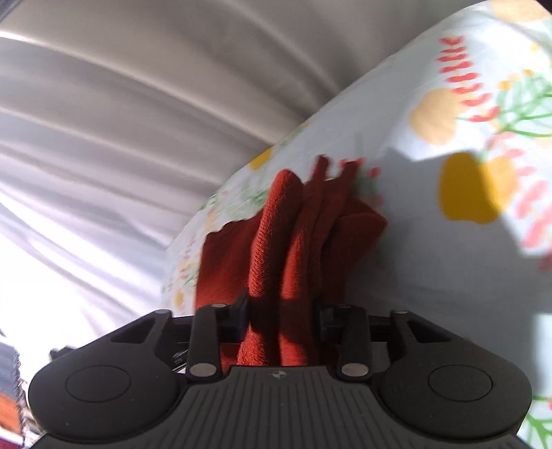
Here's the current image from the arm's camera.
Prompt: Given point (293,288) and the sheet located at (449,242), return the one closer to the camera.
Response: point (293,288)

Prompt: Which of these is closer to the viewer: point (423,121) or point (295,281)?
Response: point (295,281)

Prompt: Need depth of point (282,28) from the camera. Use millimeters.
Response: 253 mm

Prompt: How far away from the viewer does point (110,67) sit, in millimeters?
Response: 232 mm

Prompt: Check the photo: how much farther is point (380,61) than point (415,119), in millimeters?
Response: 88 mm

